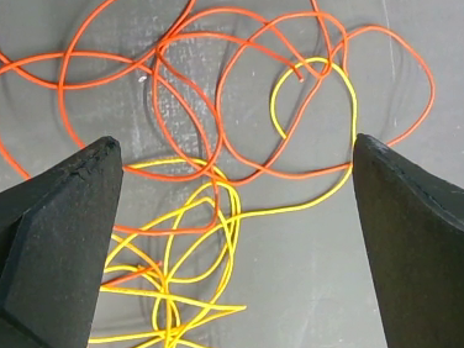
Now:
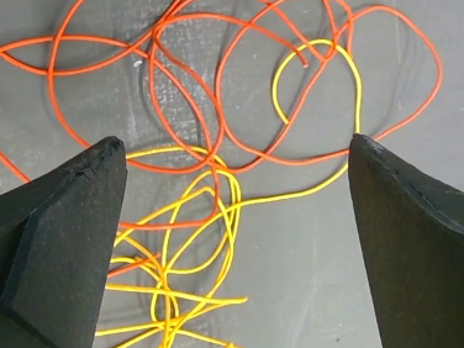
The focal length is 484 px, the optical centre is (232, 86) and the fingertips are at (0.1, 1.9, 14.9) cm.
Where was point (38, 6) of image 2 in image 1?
[50, 24]
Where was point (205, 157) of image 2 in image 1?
[205, 166]
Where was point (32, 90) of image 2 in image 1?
[44, 103]
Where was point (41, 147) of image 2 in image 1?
[50, 156]
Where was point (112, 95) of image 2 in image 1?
[118, 109]
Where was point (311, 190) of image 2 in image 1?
[309, 204]
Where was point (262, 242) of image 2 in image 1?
[261, 254]
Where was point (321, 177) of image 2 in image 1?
[319, 191]
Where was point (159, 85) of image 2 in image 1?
[163, 100]
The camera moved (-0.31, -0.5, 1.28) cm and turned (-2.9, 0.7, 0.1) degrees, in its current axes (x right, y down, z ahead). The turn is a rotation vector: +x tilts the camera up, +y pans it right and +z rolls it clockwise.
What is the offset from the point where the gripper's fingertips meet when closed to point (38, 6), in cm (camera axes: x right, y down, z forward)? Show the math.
Match in image 1: (50, 24)
Lens distortion: small
Corrected for the turn = (50, 24) rotated by (2.9, -0.7, -0.1) degrees = (42, -1)
Parallax in y = -1 - 6 = -7 px, too small to triangulate
Depth by eye ≈ 19.3 cm
Right of the camera = (x - centre x) × depth / focal length = (38 - 232) × 19.3 / 484 = -7.7 cm
Down from the camera = (y - centre y) × depth / focal length = (6 - 86) × 19.3 / 484 = -3.2 cm
Offset = (right, down, depth) - fingertips = (-7.7, -3.2, 19.3) - (0.1, 1.9, 14.9) = (-7.8, -5.1, 4.4) cm
If I closed now, would that point be between the fingertips? no
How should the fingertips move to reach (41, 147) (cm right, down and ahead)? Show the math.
Match in image 1: (50, 156)
Lens distortion: small
Corrected for the turn = (50, 156) rotated by (2.9, -0.7, -0.1) degrees = (44, 132)
Parallax in y = 132 - 147 = -15 px
Pixels from centre = 132 - 86 = 46 px
Depth = (focal length × move down - pixels from centre × move ahead) / parallax = (484 × (-0.5) - 46 × 1.28) / (-15) = (-242 - 58.88) / (-15) = -300.88 / (-15) = 20.1 cm
Right of the camera = (x - centre x) × depth / focal length = (41 - 232) × 20.1 / 484 = -7.9 cm
Down from the camera = (y - centre y) × depth / focal length = (147 - 86) × 20.1 / 484 = 2.5 cm
Offset = (right, down, depth) - fingertips = (-7.9, 2.5, 20.1) - (0.1, 1.9, 14.9) = (-8.0, 0.6, 5.2) cm
If I closed now, would that point be between the fingertips? no
